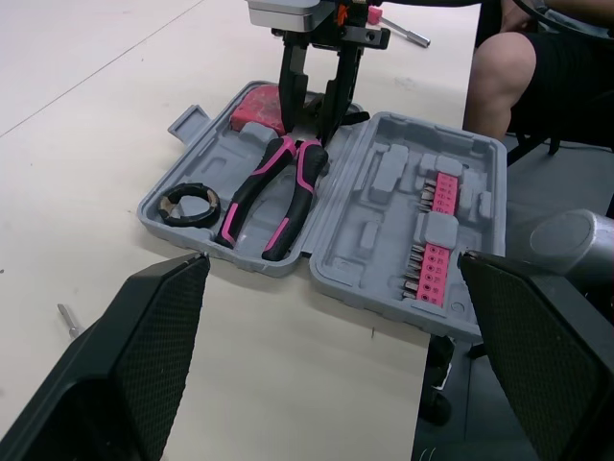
In this picture, the tool case at (366, 221) is positioned, with respect to the black tape roll, to the right.
The position of the tool case at (366, 221), relative to the pliers at (280, 153) in the camera's left/right, up/down and forward/back directions, is 2.5 inches right, 2.0 inches down and 0.4 inches back.
